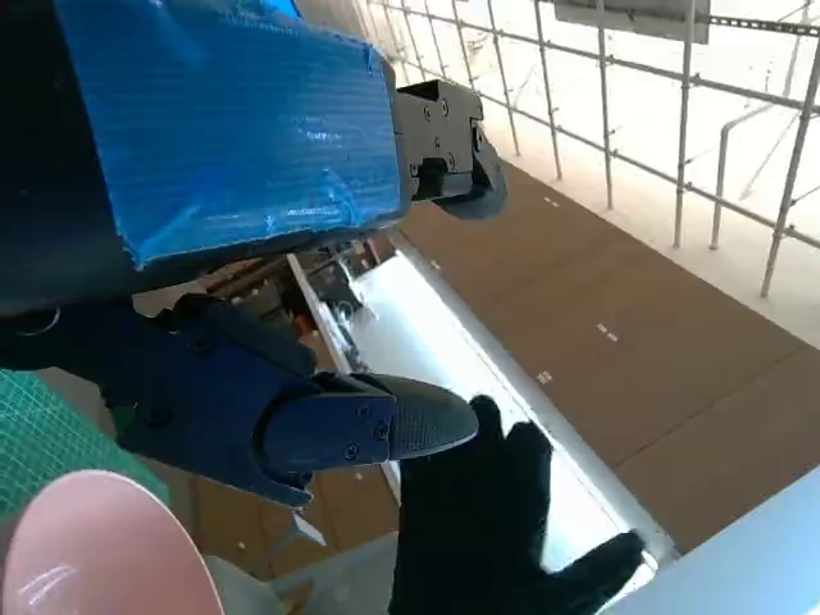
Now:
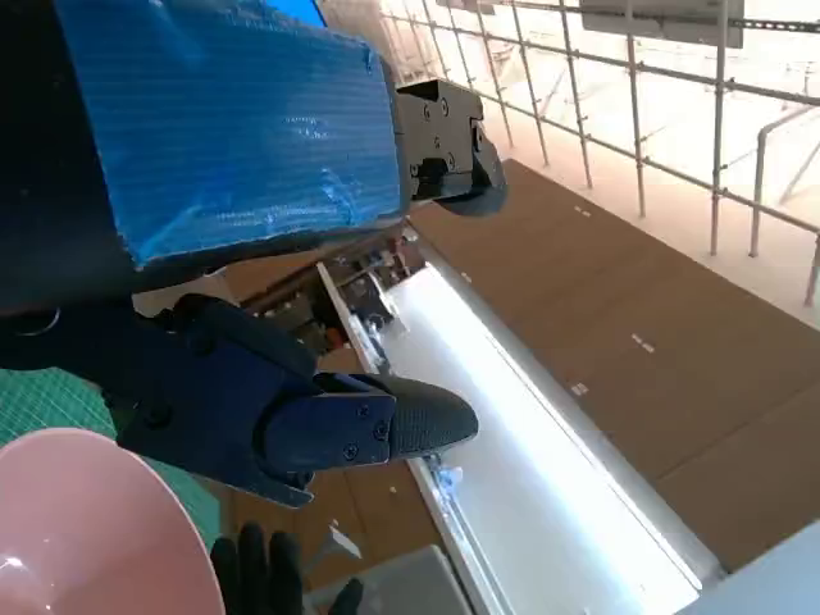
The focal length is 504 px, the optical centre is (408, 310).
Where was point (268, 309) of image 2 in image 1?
[235, 295]
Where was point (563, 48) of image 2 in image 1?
[535, 38]
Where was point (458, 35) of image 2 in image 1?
[431, 21]
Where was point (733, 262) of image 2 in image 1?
[695, 254]
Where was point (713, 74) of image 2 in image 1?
[679, 69]
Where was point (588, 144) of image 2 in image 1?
[559, 135]
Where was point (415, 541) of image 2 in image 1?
[378, 526]
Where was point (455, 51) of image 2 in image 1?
[429, 38]
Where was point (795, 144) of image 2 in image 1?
[755, 140]
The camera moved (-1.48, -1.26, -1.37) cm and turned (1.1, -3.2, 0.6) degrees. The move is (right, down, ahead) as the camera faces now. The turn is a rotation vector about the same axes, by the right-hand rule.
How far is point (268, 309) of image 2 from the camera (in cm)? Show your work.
Same point in image 1: (235, 295)
Lens distortion: small
Without the rotation = (235, 295) rotated by (-1.1, 3.2, -0.6) degrees = (266, 306)
Shift in y = 306 − 309 = -3 px, too small to triangulate
Depth by eye ≈ 351.6 cm
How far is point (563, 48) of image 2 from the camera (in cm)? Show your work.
Same point in image 1: (535, 38)
Lens distortion: small
Without the rotation = (535, 38) rotated by (-1.1, 3.2, -0.6) degrees = (561, 45)
Shift in y = 45 − 48 = -3 px, too small to triangulate
Depth by eye ≈ 347.7 cm
